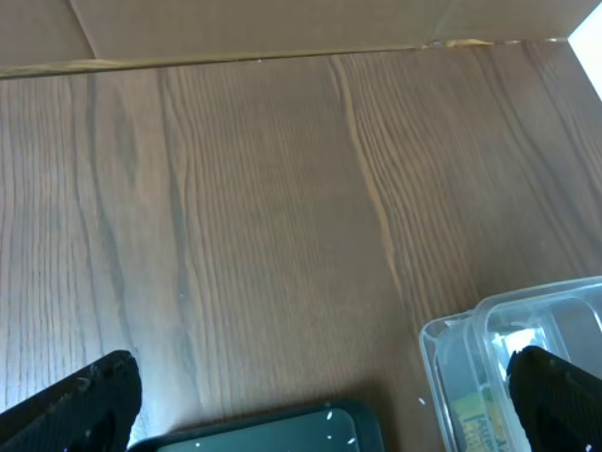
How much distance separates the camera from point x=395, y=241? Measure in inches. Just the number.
15.9
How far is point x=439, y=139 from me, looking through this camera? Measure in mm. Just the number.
457
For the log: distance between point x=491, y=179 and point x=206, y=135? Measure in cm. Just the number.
31.2
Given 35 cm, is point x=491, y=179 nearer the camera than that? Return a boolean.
false
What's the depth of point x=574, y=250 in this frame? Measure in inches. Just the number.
16.8
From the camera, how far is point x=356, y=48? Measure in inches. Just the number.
19.0
